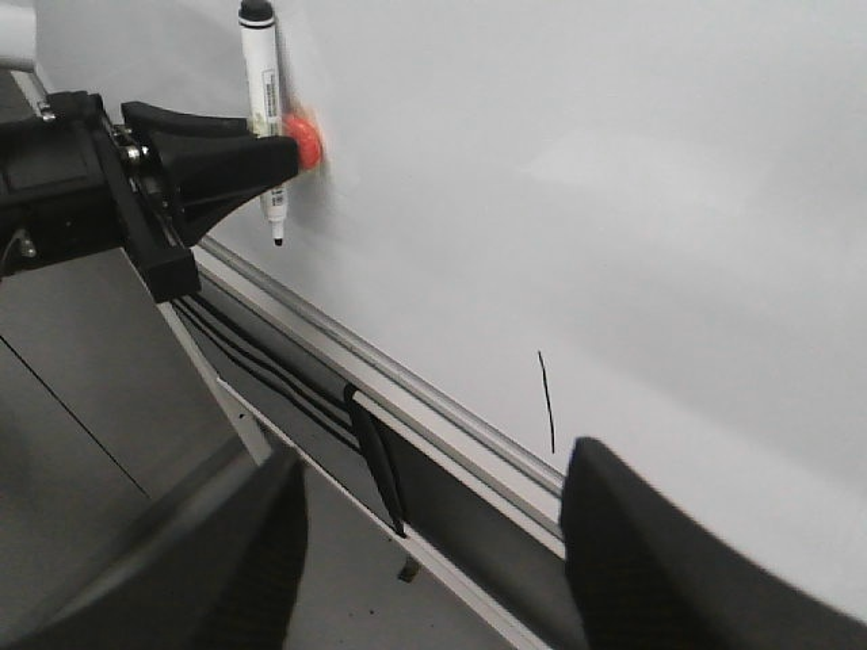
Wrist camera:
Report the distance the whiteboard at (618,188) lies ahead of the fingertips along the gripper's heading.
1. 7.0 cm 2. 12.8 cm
2

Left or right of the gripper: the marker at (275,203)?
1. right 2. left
2

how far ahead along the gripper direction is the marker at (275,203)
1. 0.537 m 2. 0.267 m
2

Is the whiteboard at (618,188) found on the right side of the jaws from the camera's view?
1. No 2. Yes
2

